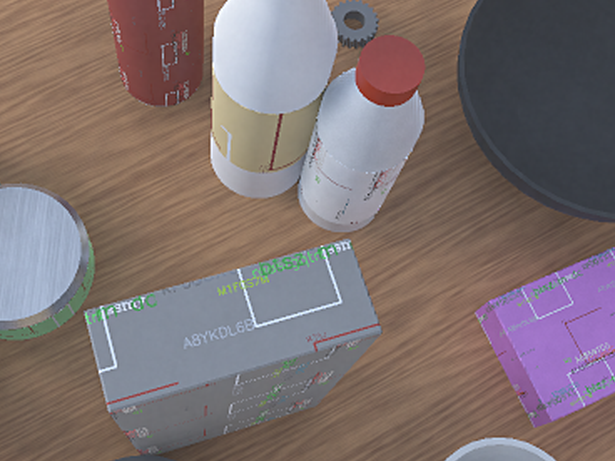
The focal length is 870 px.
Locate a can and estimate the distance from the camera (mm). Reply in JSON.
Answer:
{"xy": [14, 261], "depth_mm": 470}

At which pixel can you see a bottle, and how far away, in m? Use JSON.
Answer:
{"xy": [274, 44], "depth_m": 0.385}

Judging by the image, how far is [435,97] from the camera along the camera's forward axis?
57.4cm

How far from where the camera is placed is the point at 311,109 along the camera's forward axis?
442 millimetres

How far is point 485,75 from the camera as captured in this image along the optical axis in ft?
1.86

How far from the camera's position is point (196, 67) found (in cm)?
52.4

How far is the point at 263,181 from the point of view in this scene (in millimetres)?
511
